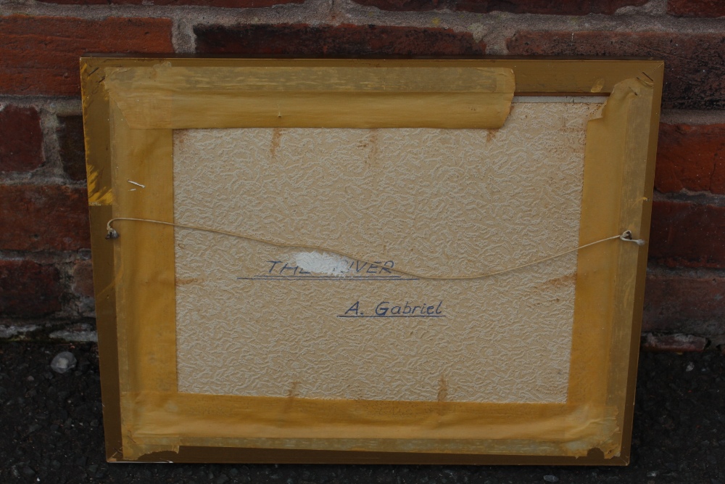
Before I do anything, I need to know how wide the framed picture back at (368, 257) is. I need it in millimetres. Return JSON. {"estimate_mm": 427}
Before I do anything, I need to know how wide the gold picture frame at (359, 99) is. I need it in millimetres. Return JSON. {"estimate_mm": 427}
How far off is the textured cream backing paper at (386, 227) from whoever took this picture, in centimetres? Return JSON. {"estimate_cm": 86.0}
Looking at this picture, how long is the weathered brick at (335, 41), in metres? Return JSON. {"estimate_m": 0.227}
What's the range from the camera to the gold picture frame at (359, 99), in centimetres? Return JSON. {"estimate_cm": 83.9}
